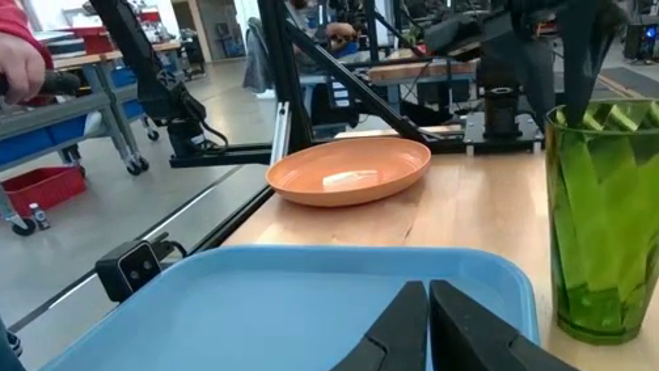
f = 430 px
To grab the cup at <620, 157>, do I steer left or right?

right

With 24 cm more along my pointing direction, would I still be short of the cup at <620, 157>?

No

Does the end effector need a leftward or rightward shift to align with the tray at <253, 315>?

left

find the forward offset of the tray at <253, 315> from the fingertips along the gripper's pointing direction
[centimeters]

23.8

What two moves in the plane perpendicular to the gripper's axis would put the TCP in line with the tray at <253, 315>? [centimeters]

13.1 to the left / 14.5 down

